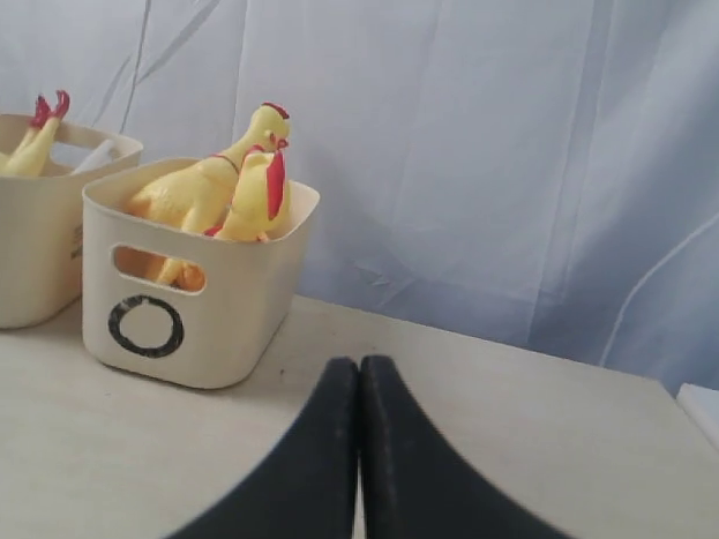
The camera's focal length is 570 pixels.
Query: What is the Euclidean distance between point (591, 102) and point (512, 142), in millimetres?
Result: Estimated: 107 millimetres.
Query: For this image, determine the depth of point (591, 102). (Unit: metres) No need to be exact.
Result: That's 0.73 metres.
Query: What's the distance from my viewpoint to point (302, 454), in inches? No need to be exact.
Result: Maybe 3 inches.
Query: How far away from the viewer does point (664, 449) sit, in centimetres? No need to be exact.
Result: About 58 centimetres.
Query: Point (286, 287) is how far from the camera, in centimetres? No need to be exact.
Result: Roughly 59 centimetres from the viewpoint.
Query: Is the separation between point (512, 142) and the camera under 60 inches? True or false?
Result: true
